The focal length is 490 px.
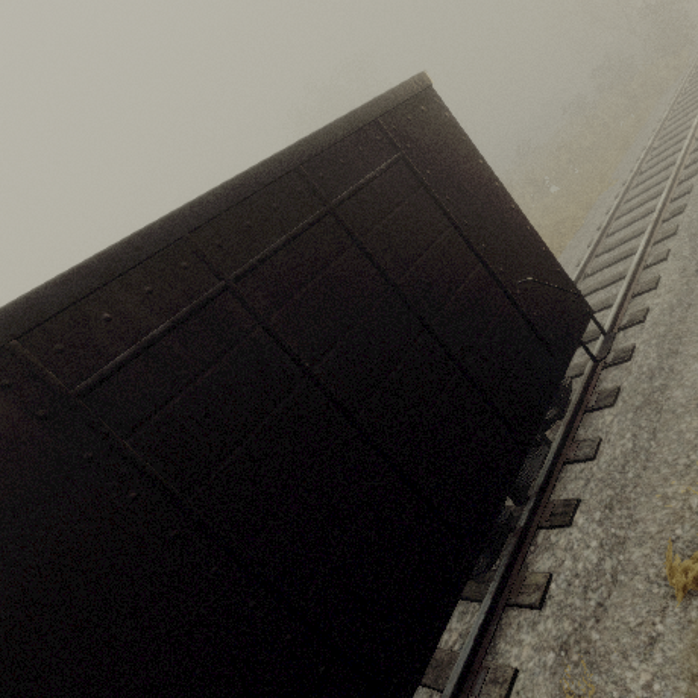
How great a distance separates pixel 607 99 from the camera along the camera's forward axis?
3004 centimetres

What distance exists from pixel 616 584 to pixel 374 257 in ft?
12.6

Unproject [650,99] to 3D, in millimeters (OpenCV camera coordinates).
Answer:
(15217, -12450, 25171)

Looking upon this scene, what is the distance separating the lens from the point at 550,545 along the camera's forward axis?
515 cm

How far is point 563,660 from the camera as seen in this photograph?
4.00 metres

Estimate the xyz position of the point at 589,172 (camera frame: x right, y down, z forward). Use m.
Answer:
(10.50, -7.59, 21.52)

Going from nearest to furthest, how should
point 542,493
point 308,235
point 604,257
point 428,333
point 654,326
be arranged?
point 308,235
point 428,333
point 542,493
point 654,326
point 604,257

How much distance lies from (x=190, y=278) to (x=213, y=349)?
0.54 metres

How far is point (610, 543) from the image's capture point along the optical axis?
472cm

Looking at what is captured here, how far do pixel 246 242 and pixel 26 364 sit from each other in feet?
5.74

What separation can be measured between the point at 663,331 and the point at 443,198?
4.28 meters

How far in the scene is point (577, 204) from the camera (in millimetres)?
18930

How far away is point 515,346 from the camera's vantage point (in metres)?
5.27

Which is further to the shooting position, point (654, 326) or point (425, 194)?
point (654, 326)

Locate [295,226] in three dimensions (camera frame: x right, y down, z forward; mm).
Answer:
(-437, -1004, 4183)

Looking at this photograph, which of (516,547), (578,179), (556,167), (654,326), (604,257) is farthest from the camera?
(556,167)

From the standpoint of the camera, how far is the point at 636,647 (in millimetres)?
3754

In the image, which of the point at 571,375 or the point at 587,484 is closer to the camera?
the point at 587,484

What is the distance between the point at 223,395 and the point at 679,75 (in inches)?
1255

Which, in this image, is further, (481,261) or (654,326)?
(654,326)

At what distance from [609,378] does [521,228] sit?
2.75 metres

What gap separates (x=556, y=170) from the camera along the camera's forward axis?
2561 centimetres

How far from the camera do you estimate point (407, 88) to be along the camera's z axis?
5.64 m
